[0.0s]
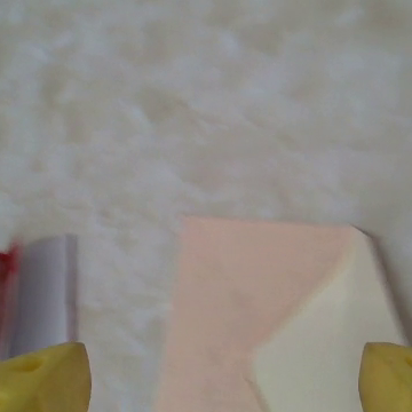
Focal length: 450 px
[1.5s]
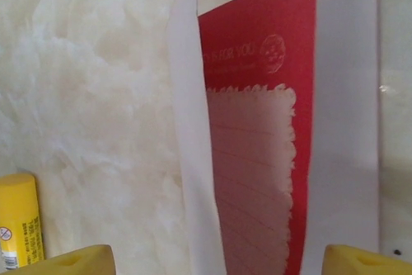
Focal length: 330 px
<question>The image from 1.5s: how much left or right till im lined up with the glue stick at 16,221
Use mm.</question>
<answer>left 131</answer>
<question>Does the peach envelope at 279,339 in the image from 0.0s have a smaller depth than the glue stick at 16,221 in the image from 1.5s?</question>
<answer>No</answer>
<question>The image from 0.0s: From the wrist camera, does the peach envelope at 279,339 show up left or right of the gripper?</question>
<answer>right</answer>
